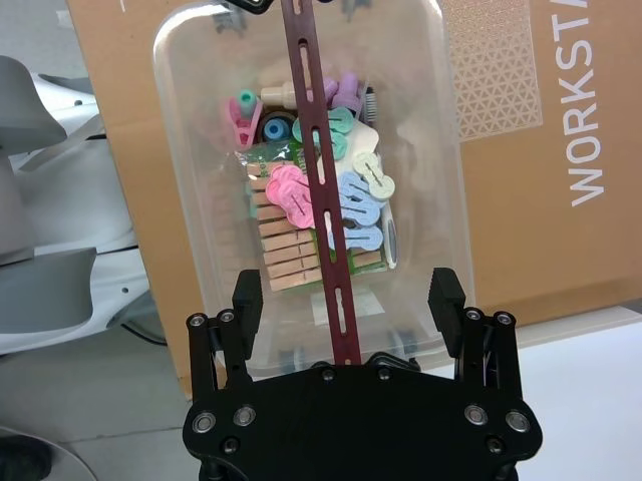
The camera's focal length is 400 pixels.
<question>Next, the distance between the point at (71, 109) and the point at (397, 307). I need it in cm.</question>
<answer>51.0 centimeters.</answer>
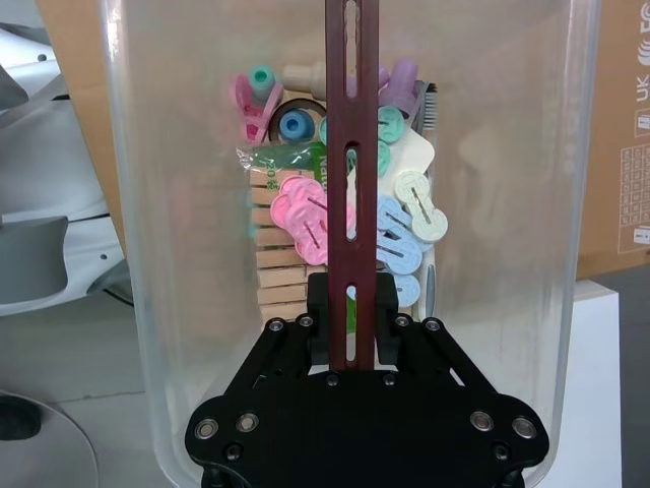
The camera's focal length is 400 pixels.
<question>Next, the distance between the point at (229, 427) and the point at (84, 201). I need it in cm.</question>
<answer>55.0 centimeters.</answer>
